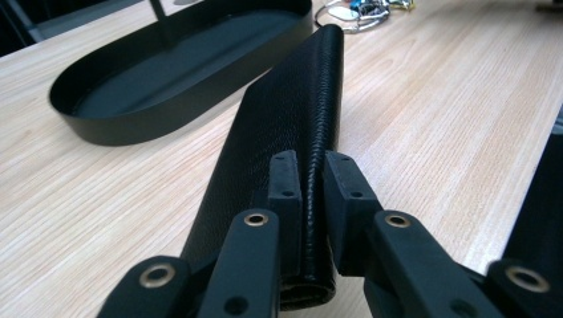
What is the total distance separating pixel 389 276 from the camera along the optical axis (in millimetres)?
61

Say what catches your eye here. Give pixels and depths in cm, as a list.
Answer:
- black oval tray (93,126): 22.6 cm

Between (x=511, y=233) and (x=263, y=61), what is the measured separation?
0.776 ft

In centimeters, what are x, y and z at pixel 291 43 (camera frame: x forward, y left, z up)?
(30.4, -1.0, 12.3)

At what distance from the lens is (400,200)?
17.5 centimetres

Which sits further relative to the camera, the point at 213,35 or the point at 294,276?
the point at 213,35

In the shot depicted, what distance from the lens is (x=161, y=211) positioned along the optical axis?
0.626 ft

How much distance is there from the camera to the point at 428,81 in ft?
0.824

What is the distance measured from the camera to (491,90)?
0.765 ft

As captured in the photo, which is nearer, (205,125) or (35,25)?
(205,125)

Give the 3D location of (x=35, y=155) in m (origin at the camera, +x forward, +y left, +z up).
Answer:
(0.246, 0.212, 0.003)

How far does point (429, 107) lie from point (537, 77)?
0.323 ft

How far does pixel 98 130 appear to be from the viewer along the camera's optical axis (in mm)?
229

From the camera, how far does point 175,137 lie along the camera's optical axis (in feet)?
0.792

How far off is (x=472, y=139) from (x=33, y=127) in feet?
1.247

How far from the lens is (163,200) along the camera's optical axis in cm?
19.6

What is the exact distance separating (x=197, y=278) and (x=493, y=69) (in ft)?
0.977

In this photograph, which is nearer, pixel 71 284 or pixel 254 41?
pixel 71 284
